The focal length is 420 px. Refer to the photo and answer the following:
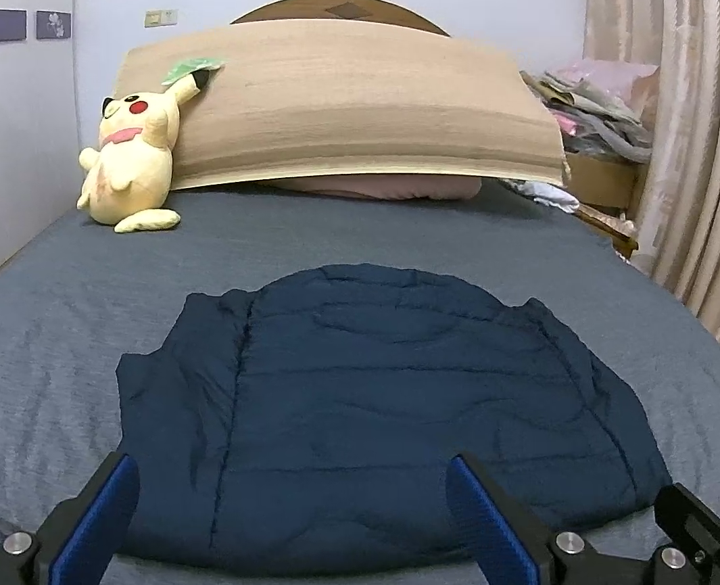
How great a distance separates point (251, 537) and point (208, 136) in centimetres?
84.0

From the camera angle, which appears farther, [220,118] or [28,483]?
[220,118]

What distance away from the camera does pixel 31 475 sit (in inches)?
9.14

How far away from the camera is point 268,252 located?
639 mm

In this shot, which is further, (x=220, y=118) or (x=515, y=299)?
(x=220, y=118)

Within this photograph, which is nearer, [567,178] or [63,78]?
[567,178]

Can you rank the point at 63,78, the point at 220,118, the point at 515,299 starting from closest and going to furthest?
the point at 515,299
the point at 220,118
the point at 63,78

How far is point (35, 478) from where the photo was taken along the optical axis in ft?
0.758

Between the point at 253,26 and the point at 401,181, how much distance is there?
58.5cm

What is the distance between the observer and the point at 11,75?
106.3 centimetres

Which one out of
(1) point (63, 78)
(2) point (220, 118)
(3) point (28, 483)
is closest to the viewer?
(3) point (28, 483)

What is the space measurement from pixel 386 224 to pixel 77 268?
0.575 meters

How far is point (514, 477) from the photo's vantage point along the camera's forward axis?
0.852 feet

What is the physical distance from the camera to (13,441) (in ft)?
0.831

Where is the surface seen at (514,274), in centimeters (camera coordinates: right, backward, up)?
(27.9, -71.1, 3.8)

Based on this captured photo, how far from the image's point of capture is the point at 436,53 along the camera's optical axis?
0.959 m

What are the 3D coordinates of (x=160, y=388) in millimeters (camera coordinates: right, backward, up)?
(-149, -280, -71)

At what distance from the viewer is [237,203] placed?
0.830m

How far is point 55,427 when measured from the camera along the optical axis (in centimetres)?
28.1

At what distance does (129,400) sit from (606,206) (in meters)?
1.936

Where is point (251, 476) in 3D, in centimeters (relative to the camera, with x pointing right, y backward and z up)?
(-6.5, -23.4, -11.5)

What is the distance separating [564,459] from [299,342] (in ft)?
0.806

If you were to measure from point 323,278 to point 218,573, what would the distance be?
30.4cm
